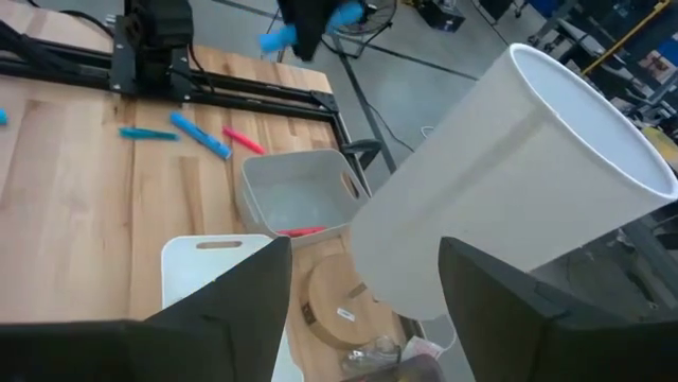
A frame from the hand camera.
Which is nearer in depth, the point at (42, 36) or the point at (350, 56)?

The point at (42, 36).

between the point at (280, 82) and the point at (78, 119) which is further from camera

The point at (280, 82).

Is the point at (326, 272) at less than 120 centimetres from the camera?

Yes.

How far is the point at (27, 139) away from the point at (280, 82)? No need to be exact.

About 48 centimetres.

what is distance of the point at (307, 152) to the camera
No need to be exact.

About 58 centimetres.

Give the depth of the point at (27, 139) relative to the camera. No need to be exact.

About 47 centimetres.

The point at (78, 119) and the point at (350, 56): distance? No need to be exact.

About 271 centimetres.

